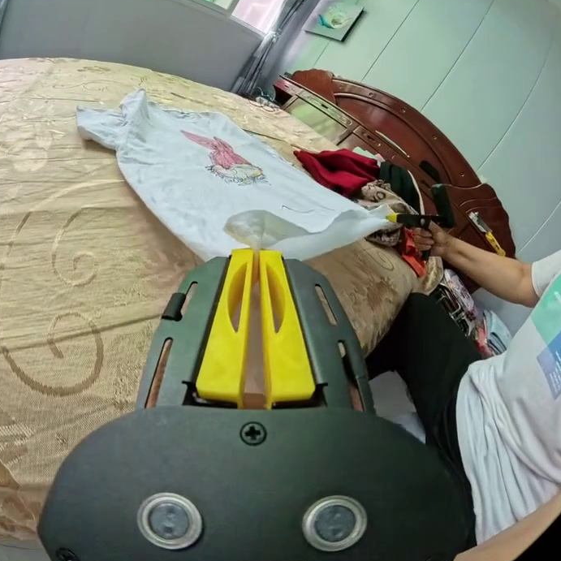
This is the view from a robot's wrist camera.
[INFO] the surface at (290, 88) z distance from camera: 166 centimeters
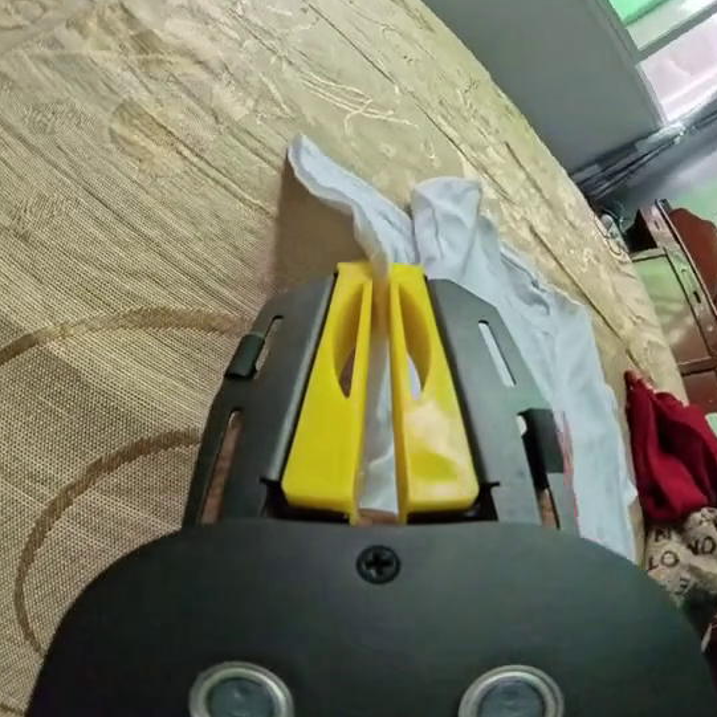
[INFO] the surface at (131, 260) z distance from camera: 17 centimeters
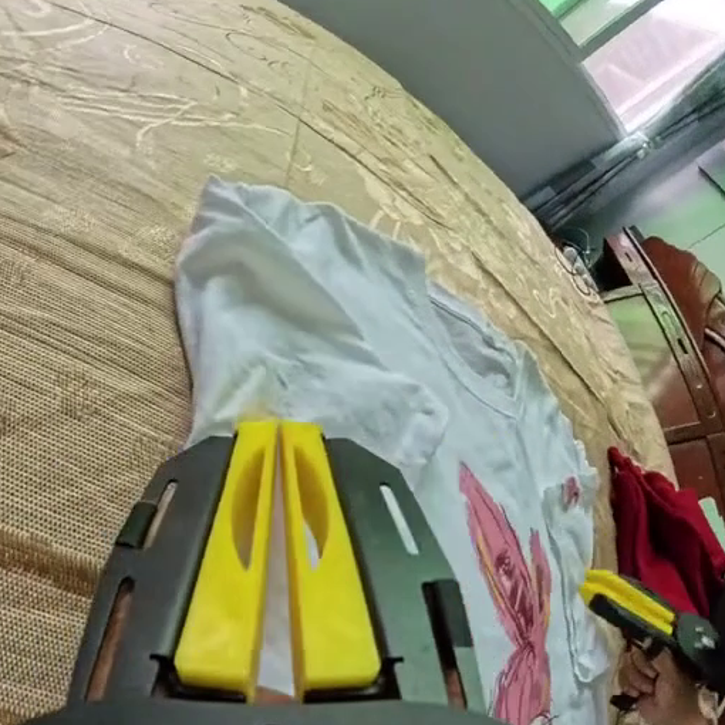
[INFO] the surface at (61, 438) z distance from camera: 12 centimeters
